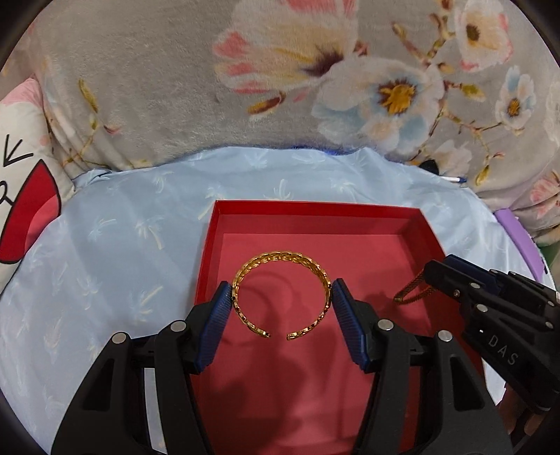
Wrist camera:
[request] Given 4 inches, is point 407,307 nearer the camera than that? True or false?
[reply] false
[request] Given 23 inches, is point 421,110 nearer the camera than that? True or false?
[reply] true
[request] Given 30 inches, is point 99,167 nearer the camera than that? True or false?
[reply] true
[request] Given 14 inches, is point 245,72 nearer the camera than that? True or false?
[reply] true
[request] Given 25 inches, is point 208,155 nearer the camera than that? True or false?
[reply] true
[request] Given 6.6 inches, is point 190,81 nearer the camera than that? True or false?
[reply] false
